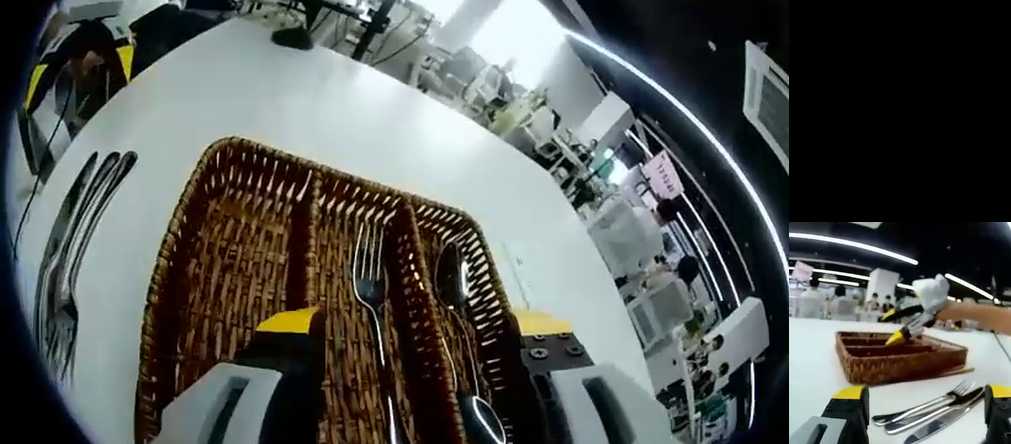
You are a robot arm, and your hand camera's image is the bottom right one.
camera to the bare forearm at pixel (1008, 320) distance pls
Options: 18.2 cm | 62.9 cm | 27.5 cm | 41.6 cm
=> 27.5 cm
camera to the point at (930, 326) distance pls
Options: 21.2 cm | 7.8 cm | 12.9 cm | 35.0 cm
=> 35.0 cm
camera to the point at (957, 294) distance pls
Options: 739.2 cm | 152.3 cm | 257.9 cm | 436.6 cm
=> 436.6 cm
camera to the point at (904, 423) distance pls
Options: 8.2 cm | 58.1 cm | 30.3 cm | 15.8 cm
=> 15.8 cm
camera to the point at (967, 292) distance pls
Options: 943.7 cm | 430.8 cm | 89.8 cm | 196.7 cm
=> 430.8 cm
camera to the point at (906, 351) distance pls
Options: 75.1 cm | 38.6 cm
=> 38.6 cm
